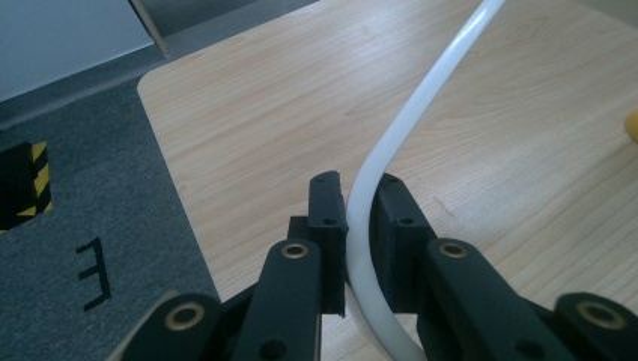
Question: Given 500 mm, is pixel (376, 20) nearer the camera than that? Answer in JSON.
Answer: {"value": true}

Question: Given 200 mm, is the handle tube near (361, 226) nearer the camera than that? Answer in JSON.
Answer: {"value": true}

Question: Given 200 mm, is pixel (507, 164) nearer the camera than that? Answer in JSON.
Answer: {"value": false}

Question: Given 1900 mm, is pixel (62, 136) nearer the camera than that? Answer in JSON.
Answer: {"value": true}

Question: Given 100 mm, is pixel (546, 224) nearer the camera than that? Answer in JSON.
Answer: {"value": false}

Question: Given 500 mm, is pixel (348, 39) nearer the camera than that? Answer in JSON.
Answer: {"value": true}

